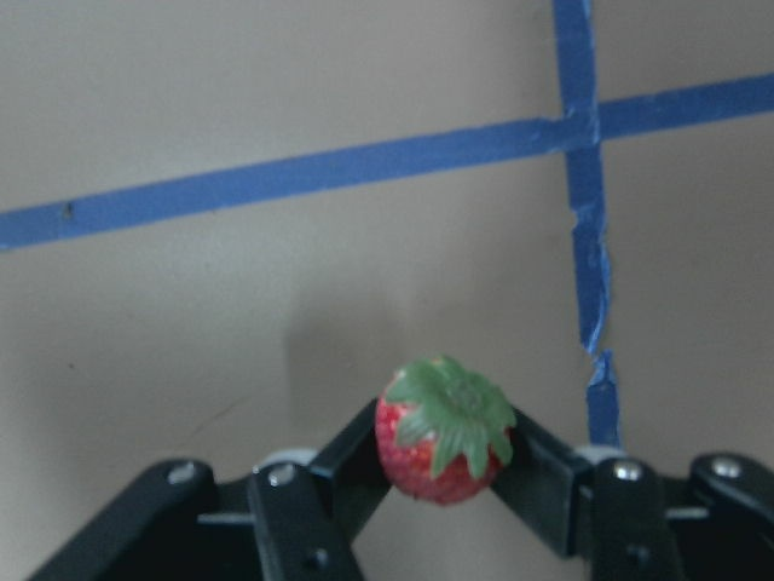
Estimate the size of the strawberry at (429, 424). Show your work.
Physical size ≈ 3.1 cm
Opposite edges: (382, 393), (498, 471)
Size in pixels = √((498 - 382)² + (471 - 393)²) = 140 px
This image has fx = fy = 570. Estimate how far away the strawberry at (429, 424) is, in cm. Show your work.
Depth = focal length × physical size / size in pixels = 570 × 3.1 / 140 = 12.6 cm
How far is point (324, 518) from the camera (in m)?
0.089
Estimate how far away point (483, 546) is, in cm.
17.8
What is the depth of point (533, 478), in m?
0.116
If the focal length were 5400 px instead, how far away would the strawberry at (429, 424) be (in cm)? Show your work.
Depth = focal length × physical size / size in pixels = 5400 × 3.1 / 140 = 119.6 cm
